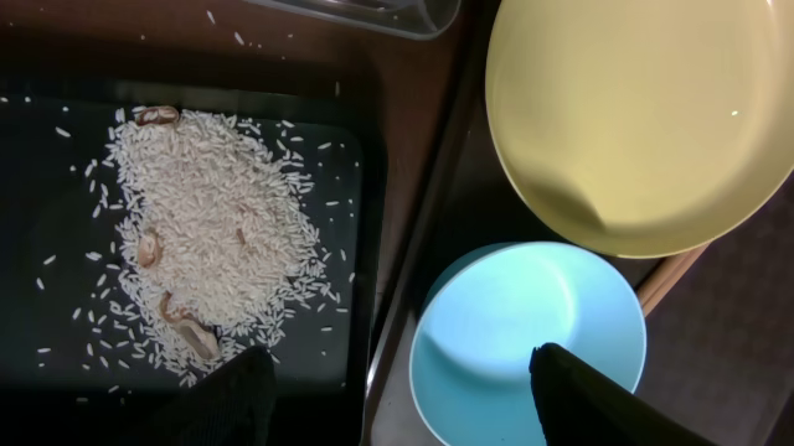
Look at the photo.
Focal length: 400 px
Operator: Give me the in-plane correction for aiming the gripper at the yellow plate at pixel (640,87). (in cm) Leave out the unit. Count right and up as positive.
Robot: 13.2, 4.3
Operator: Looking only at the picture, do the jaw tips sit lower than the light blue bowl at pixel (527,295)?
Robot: yes
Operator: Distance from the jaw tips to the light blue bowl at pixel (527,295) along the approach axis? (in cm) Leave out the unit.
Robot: 12.2
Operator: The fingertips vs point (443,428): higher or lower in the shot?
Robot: higher
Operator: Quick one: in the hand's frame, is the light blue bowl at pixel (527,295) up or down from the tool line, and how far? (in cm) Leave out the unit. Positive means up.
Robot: -6.9
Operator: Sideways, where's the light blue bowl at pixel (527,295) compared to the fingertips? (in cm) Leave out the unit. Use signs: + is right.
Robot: 7.5
